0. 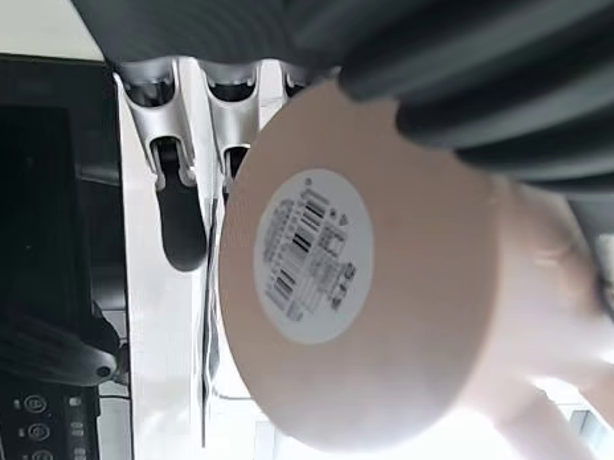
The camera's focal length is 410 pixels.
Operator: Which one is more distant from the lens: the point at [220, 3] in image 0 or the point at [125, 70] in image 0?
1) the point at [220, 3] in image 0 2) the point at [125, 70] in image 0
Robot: 2
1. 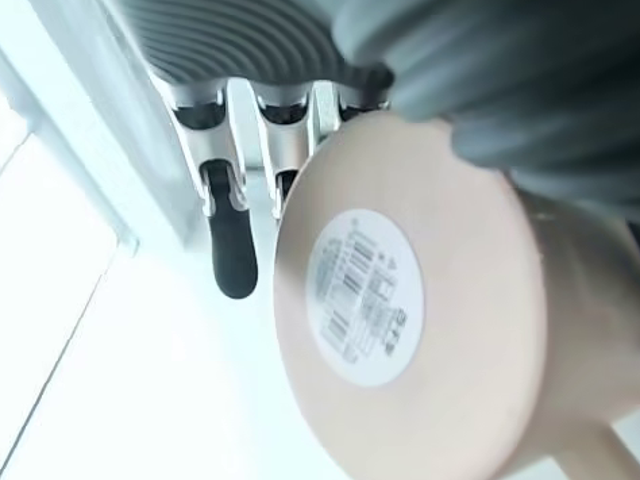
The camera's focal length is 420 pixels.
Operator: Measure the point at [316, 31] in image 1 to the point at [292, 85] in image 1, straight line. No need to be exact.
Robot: 1 in
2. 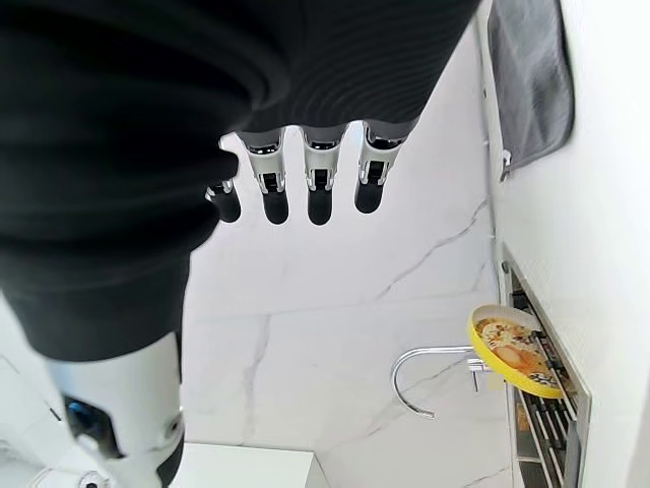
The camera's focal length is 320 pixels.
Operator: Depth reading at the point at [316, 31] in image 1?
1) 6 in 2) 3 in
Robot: 2
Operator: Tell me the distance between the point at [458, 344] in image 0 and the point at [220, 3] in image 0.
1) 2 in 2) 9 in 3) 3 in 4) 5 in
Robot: 3
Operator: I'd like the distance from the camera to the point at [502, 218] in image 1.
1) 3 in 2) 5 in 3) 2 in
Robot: 1
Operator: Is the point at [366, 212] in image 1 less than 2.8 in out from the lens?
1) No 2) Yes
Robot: 1
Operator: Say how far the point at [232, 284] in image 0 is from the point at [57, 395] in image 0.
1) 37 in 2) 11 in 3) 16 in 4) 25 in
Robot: 2
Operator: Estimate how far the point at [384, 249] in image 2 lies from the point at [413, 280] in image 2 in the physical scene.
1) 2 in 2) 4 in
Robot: 2
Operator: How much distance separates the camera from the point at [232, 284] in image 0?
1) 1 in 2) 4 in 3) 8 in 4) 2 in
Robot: 2
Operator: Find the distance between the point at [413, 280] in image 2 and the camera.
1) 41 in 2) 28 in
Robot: 2
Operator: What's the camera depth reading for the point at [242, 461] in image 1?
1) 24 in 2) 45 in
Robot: 2
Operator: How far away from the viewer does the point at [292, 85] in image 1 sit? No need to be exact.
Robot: 4 in
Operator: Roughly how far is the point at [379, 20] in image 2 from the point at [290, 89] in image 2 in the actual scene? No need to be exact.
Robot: 1 in
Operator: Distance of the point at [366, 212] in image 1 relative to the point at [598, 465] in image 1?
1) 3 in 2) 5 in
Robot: 1
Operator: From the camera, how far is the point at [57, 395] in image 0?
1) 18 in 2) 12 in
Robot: 2
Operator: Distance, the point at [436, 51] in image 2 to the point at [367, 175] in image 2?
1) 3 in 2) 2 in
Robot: 1
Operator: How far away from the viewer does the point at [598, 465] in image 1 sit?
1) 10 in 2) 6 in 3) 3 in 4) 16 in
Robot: 3
